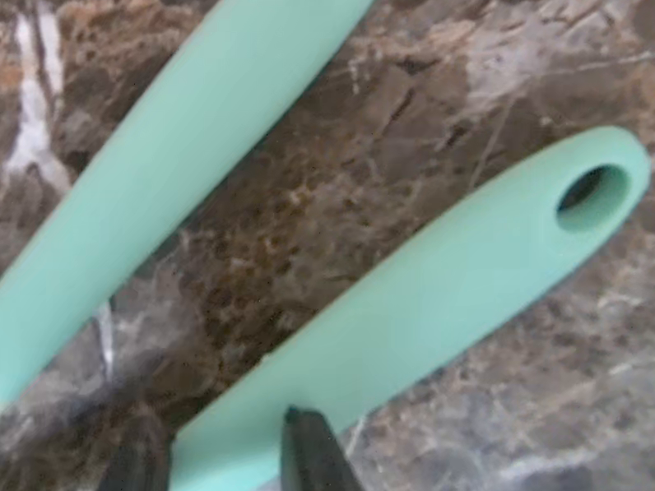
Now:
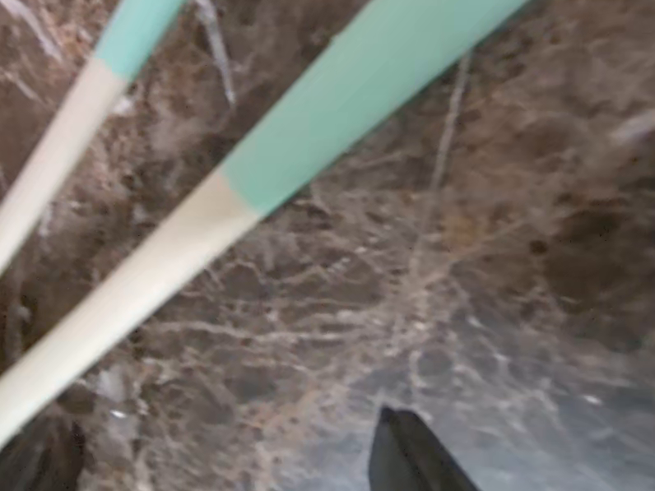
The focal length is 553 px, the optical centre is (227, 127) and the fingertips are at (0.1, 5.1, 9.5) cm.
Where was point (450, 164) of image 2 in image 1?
[351, 476]
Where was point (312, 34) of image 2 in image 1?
[220, 310]
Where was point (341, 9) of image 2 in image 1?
[257, 290]
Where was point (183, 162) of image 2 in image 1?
[32, 421]
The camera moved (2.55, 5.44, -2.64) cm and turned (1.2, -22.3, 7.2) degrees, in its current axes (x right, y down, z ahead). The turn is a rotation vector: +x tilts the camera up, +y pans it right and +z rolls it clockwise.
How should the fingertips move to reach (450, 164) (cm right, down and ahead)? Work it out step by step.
Same point in image 1: (351, 476)
Lens distortion: small
Corrected for the turn = (351, 476) rotated by (-1.2, 22.3, -7.2) degrees = (676, 531)
Parallax in y = 531 − 164 = 367 px
Pixels from centre = 531 − 127 = 404 px
Depth = (focal length × move down − pixels from centre × move ahead) / parallax = (553 × 5.44 − 404 × (-2.64)) / 367 = (3008.32 − (-1066.56)) / 367 = 4074.88 / 367 = 11.1 cm
Right of the camera = (x − centre x) × depth / focal length = (450 − 227) × 11.1 / 553 = 4.5 cm
Down from the camera = (y − centre y) × depth / focal length = (164 − 127) × 11.1 / 553 = 0.7 cm
From the fingertips = (right, down, depth) − fingertips = (4.5, 0.7, 11.1) − (0.1, 5.1, 9.5) = (4.4, -4.4, 1.6) cm
If I closed now, would that point be between the fingertips? no
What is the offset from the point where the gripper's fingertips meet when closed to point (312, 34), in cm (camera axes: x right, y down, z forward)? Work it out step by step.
Same point in image 1: (220, 310)
Lens distortion: small
Corrected for the turn = (220, 310) rotated by (-1.2, 22.3, -7.2) degrees = (473, 324)
Parallax in y = 324 − 34 = 290 px
Pixels from centre = 324 − 127 = 197 px
Depth = (focal length × move down − pixels from centre × move ahead) / parallax = (553 × 5.44 − 197 × (-2.64)) / 290 = (3008.32 − (-520.08)) / 290 = 3528.4 / 290 = 12.2 cm
Right of the camera ≈ 1.9 cm
Down from the camera ≈ -1.9 cm
From the fingertips = (right, down, depth) − fingertips = (1.9, -1.9, 12.2) − (0.1, 5.1, 9.5) = (1.8, -7.0, 2.7) cm
If I closed now, would that point be between the fingertips? no
